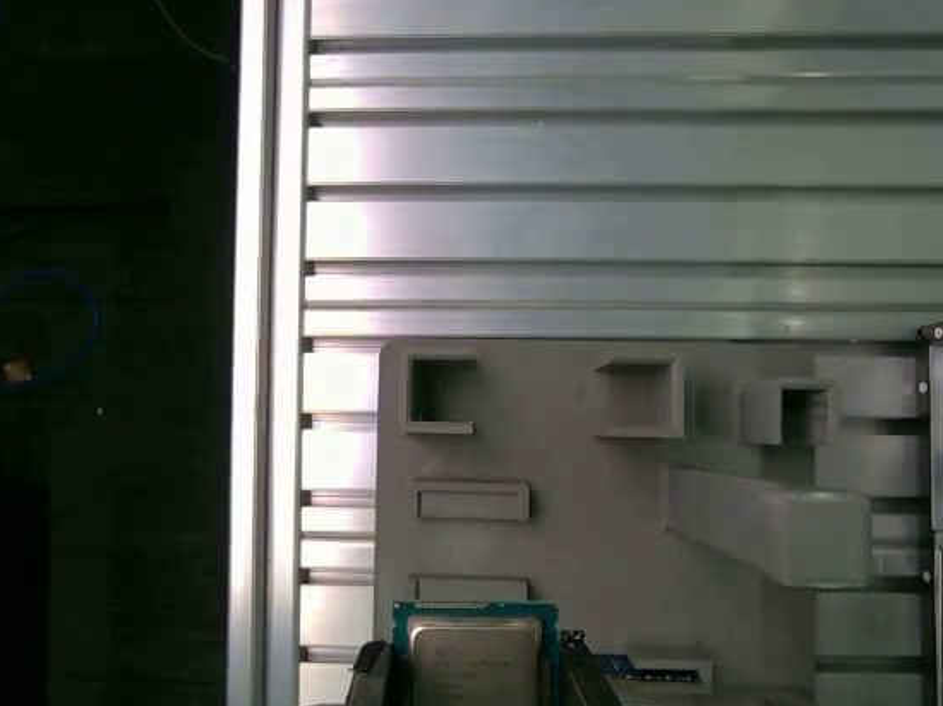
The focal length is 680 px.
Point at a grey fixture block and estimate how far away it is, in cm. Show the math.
Pixel: (803, 535)
Endpoints: (763, 572), (775, 484)
Apparent span = √((775 - 763)² + (572 - 484)²) = 89 px
True span ≈ 2.8 cm
Distance from the camera = focal length · true span / apparent span = 680 · 2.8 / 89 = 21.4 cm
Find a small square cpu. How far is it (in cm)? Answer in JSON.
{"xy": [479, 660], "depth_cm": 14.5}
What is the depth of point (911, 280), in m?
0.34
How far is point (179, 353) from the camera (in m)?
1.22
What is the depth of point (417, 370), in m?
0.32
